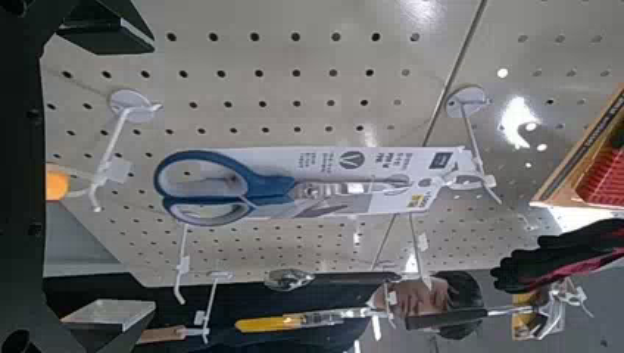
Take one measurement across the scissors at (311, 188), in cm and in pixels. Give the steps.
Physical size ≈ 17.2 cm
Edges: (156, 188), (406, 188)
Apparent size = 406 - 156 = 250 px
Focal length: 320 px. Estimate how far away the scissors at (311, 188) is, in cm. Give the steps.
Depth = focal length · physical size / apparent size = 320 · 17.2 / 250 = 22.0 cm
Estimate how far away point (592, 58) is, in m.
0.25
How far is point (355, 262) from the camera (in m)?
0.53
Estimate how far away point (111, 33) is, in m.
0.11
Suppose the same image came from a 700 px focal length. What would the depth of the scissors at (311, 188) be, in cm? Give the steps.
Depth = focal length · physical size / apparent size = 700 · 17.2 / 250 = 48.2 cm
